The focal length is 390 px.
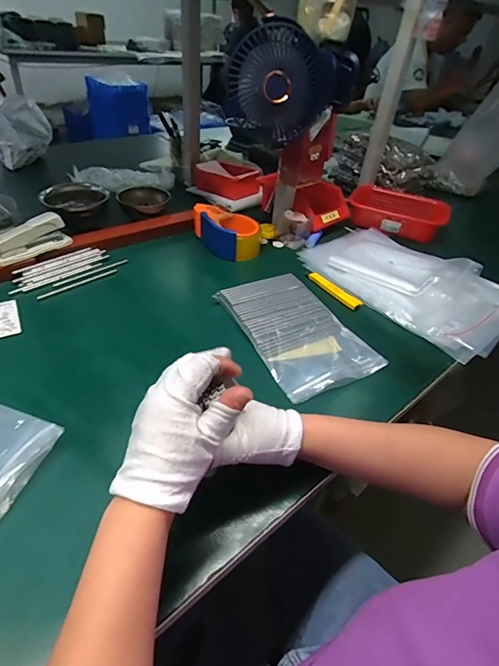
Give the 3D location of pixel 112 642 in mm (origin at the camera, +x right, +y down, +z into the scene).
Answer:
(-82, 185, 233)

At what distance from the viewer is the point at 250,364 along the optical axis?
1.778 ft

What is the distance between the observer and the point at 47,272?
65.5 cm

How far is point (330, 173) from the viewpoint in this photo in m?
1.072

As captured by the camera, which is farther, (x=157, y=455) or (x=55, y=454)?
(x=55, y=454)

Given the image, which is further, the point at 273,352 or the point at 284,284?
the point at 284,284

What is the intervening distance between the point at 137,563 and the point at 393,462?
24.4 centimetres

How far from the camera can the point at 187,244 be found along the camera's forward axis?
0.787 metres

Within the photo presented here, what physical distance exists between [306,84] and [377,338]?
409 millimetres

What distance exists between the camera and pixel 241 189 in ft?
2.978

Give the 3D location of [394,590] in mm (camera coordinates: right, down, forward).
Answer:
(119, 212, 321)

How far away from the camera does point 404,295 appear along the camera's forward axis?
64.5cm

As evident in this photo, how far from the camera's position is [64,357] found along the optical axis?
0.514 meters

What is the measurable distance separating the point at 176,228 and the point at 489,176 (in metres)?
0.988

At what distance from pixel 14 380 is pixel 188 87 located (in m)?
0.740

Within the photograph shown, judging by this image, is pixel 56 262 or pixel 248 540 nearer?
pixel 248 540

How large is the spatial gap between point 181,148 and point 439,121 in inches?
65.58

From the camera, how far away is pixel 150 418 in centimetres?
29.2

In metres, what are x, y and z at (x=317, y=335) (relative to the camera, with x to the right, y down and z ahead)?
(0.100, 0.003, 0.574)

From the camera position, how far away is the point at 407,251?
748 mm

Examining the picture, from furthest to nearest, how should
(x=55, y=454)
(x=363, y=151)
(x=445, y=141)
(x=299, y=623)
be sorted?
(x=445, y=141) → (x=363, y=151) → (x=299, y=623) → (x=55, y=454)

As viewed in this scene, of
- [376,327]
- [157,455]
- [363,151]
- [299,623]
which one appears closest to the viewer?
[157,455]

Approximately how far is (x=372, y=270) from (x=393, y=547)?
455 millimetres
